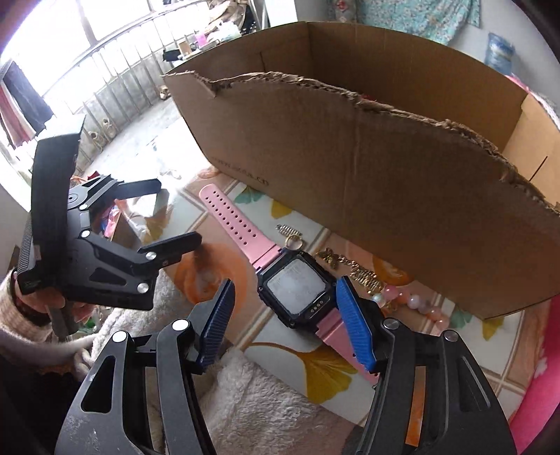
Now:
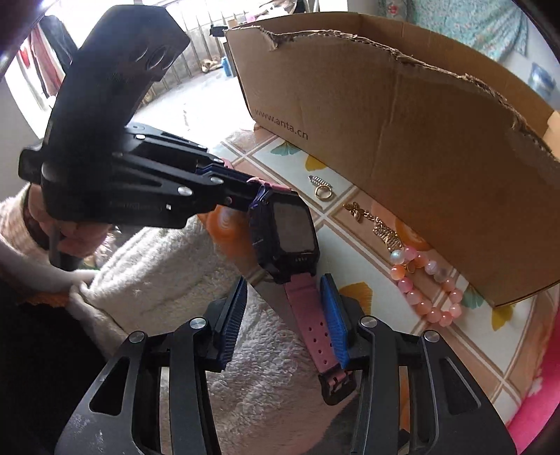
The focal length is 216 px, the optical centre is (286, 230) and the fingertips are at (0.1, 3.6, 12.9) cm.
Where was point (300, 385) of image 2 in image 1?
[306, 425]
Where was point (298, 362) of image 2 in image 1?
[300, 408]
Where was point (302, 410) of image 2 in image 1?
[315, 442]
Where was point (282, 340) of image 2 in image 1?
[280, 391]
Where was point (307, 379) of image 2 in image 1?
[311, 419]
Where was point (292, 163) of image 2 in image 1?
[258, 212]
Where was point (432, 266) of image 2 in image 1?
[414, 301]
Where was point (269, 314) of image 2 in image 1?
[263, 371]
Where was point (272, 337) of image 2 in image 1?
[272, 390]
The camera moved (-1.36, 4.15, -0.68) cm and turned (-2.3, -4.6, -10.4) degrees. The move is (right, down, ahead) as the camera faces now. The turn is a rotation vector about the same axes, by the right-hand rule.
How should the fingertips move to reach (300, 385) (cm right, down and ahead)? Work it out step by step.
In image 1: (306, 425)
Lens distortion: too large to triangulate
Estimated depth ≈ 14.4 cm
Right of the camera ≈ 1.1 cm
Down from the camera ≈ 12.8 cm
Offset = (right, down, depth) - fingertips = (1.1, 12.8, 14.4) - (0.1, 3.6, 12.9) = (1.0, 9.2, 1.5) cm
Between the fingers? no
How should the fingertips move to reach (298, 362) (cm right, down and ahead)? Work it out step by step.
In image 1: (300, 408)
Lens distortion: too large to triangulate
Estimated depth ≈ 15.2 cm
Right of the camera ≈ 1.0 cm
Down from the camera ≈ 10.8 cm
Offset = (right, down, depth) - fingertips = (1.0, 10.8, 15.2) - (0.1, 3.6, 12.9) = (0.9, 7.2, 2.3) cm
Between the fingers? no
